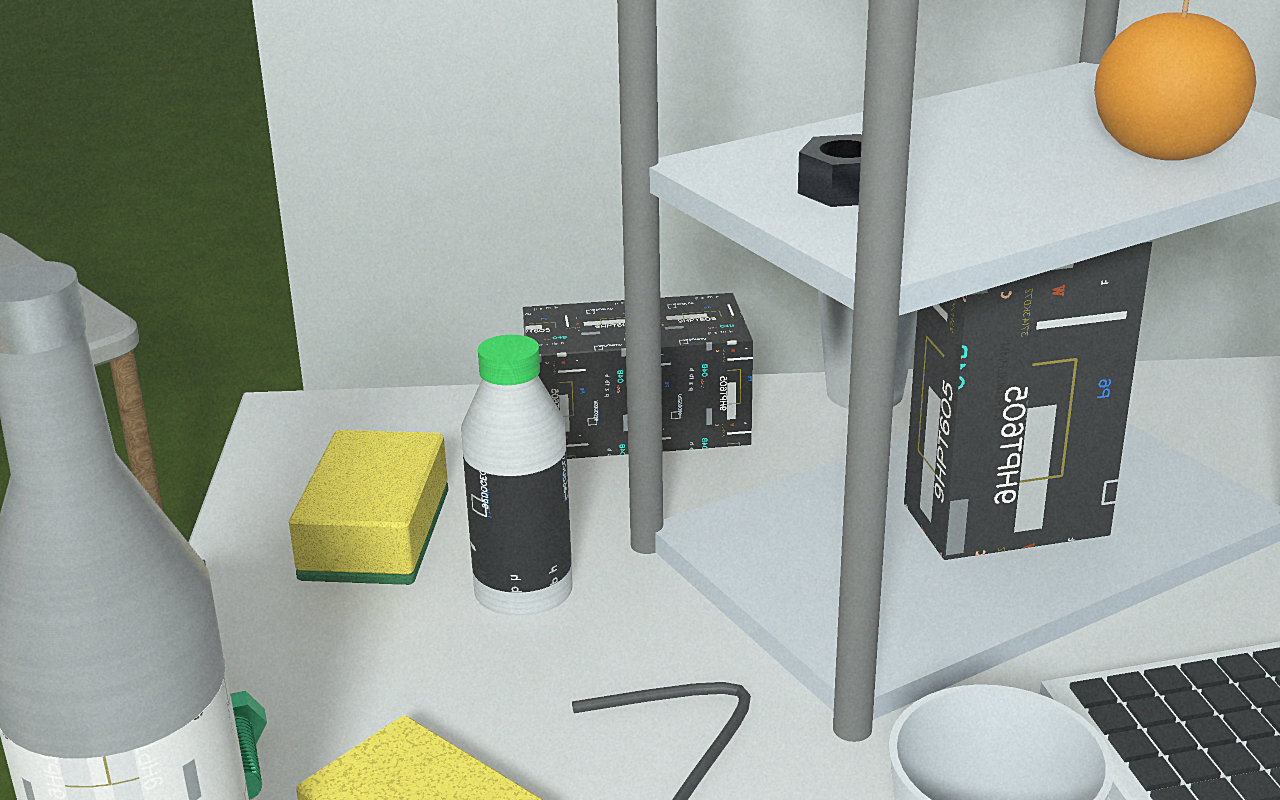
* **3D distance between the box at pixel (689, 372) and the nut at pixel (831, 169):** 25.8 cm.
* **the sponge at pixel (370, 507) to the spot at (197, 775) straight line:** 32.3 cm.
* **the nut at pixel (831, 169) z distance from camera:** 72.3 cm.
